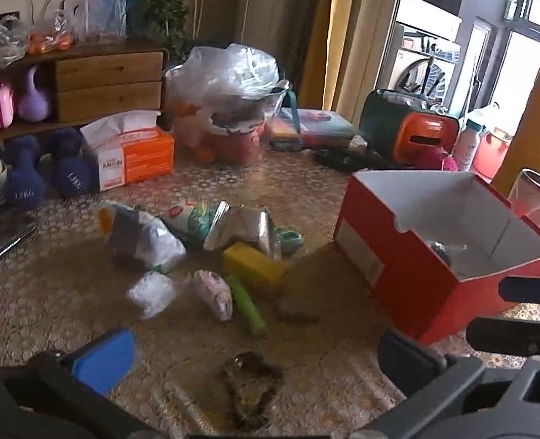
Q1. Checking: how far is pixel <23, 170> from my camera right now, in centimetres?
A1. 45.7 cm.

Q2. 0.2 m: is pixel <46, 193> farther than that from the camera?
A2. Yes.

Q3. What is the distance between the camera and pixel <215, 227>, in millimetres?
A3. 467 mm.

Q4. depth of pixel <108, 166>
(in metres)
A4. 0.522 m.

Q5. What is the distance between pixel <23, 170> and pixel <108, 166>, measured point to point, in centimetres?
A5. 13.1 cm.

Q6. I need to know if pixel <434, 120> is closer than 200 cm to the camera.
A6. Yes.

